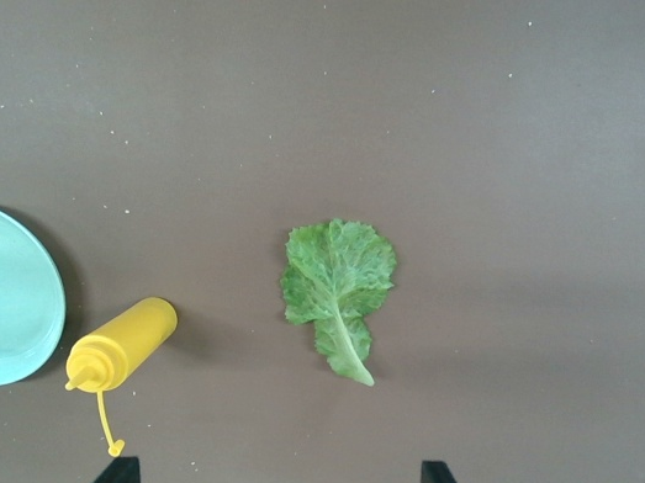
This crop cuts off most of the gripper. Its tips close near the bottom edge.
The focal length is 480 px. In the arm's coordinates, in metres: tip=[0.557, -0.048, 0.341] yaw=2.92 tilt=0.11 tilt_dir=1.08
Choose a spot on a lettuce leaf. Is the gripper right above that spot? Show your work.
Lettuce leaf: at (338, 290)
Spot straight below the gripper: (312, 284)
Gap right in the picture ≈ 0.027 m
Gap up in the picture ≈ -0.004 m
Picture right, in the arm's axes = (cos(yaw), sin(yaw)) = (cos(2.92), sin(2.92)) = (-0.976, 0.220)
Picture up, in the arm's axes = (-sin(yaw), cos(yaw)) = (-0.220, -0.976)
Move = gap right · picture right + gap up · picture up = 0.027 · (-0.976, 0.220) + (-0.004) · (-0.220, -0.976) = (-0.025, 0.010) m
New position = tip + move = (0.557, -0.048) + (-0.025, 0.010) = (0.532, -0.038) m
Length of the move = √((-0.025)² + 0.010²) = 0.027 m
Lined up (within 0.02 m)? 0.027 ≥ 0.02, so no
